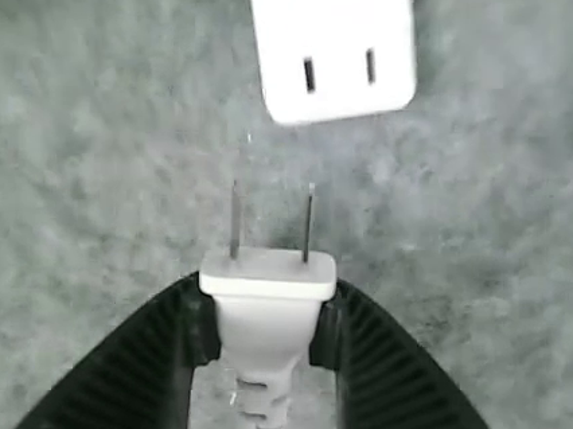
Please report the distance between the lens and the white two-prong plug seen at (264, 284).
0.12 m
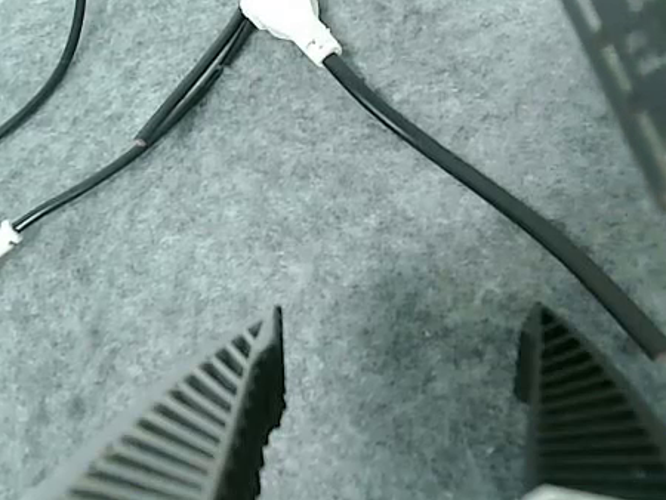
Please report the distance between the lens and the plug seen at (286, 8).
0.18 m
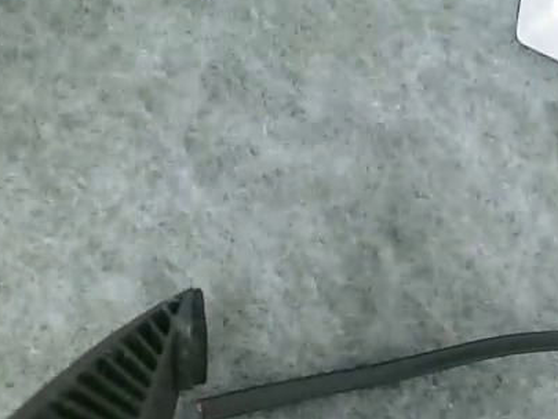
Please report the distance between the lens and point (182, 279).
0.15 m
